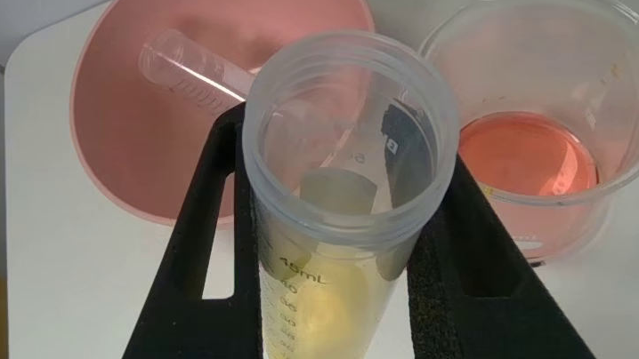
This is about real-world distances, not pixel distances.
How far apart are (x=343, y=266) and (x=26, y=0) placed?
359mm

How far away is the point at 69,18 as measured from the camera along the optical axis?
38.9 cm

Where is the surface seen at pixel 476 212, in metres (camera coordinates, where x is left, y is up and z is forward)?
(-0.025, -0.005, 0.095)

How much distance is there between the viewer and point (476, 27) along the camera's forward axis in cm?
21.1

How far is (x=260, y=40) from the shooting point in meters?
0.324

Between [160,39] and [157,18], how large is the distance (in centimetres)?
1.5

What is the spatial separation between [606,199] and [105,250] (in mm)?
265

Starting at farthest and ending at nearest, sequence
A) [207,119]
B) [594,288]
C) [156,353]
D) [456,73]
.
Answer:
1. [207,119]
2. [594,288]
3. [456,73]
4. [156,353]

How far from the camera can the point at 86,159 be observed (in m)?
0.259

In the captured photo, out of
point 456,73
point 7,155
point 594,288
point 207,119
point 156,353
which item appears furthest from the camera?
point 7,155

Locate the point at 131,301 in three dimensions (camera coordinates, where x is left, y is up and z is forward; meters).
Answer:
(0.106, -0.068, 0.318)

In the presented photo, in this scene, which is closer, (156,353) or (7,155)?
(156,353)

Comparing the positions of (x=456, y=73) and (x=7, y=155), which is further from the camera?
(x=7, y=155)

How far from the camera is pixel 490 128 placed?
0.297 m

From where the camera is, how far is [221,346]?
0.073m

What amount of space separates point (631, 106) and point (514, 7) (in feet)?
0.175

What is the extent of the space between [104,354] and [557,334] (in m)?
0.290

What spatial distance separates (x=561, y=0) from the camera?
0.658 ft

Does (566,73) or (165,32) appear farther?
(165,32)

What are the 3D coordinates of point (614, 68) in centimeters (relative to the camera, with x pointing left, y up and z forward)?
(-10.4, 3.9, 20.7)

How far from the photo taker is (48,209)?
0.347m

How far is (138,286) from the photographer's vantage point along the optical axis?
32.0cm

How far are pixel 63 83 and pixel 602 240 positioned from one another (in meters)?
0.331
